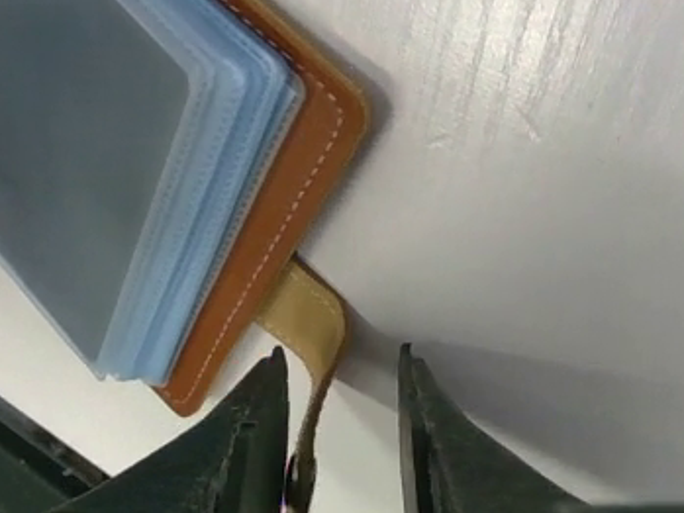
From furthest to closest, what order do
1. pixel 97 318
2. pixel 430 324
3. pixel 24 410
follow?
pixel 24 410 > pixel 97 318 > pixel 430 324

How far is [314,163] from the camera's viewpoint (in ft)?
0.432

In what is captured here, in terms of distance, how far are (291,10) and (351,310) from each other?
0.057 m

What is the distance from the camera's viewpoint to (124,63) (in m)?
0.131

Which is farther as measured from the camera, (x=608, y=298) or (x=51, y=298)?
(x=51, y=298)

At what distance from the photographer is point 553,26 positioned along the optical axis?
0.106 m

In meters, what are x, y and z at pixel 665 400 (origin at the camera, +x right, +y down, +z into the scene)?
(0.052, 0.023, 0.122)

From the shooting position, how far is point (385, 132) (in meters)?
0.129

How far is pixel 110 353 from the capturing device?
0.170 meters

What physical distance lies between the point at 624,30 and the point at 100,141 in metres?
0.092

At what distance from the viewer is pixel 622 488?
0.134 metres

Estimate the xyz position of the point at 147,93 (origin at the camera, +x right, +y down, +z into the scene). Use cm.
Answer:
(-3.2, -2.7, 13.0)

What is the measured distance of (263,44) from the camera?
0.413ft

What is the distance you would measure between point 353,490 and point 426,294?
62 millimetres

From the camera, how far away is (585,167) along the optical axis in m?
0.112

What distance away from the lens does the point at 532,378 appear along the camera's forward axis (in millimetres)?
134

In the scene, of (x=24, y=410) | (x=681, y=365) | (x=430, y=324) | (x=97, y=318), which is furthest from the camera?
(x=24, y=410)

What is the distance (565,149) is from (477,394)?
0.052 metres

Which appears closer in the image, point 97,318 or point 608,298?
point 608,298

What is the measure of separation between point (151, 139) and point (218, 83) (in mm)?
19

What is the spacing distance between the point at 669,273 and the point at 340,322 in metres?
0.063

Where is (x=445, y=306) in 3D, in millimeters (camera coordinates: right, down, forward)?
(19, 9, 138)

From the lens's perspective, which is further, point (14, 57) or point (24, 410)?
point (24, 410)
